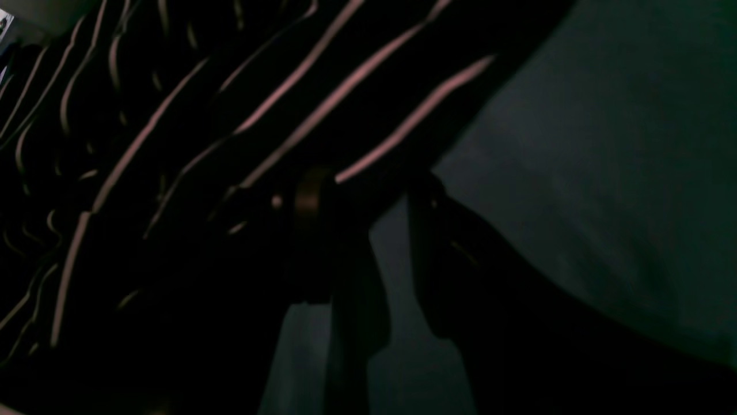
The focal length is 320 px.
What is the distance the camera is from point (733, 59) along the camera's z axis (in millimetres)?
83

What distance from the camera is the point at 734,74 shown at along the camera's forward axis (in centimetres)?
8.2

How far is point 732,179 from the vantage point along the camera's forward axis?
79 millimetres
